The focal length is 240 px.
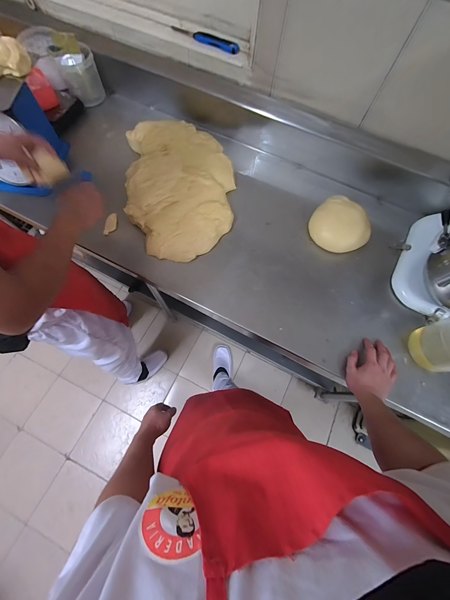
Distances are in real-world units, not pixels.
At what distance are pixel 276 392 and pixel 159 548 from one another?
131.8 cm

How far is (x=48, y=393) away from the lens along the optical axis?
53.08 inches

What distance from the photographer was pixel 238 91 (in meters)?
0.830

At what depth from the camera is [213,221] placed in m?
0.737

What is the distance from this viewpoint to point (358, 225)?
29.22 inches

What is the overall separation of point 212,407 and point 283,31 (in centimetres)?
101.5

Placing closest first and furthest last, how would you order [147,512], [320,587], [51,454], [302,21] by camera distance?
[320,587], [147,512], [302,21], [51,454]

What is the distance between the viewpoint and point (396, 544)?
0.179 metres

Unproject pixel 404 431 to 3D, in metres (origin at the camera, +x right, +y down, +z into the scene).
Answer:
(0.338, 0.247, 0.452)

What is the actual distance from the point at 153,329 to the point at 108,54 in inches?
49.53

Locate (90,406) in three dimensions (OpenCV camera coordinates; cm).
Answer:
(-74.9, 59.5, 134.0)

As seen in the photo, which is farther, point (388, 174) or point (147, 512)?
point (388, 174)

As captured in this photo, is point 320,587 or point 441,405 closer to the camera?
point 320,587

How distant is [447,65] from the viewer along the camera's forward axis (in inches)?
23.81

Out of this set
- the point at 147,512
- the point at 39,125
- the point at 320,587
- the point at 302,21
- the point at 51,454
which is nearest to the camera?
the point at 320,587

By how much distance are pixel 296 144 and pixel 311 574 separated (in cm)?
103.7

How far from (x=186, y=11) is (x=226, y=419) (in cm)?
120.9

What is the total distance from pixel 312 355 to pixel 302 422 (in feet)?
2.975

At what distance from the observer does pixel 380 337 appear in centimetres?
69.2

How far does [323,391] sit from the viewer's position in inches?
50.71

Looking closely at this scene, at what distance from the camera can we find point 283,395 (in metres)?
1.401

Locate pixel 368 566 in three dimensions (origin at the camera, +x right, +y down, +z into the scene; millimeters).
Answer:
(95, 177, 159)

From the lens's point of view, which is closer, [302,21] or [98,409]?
[302,21]
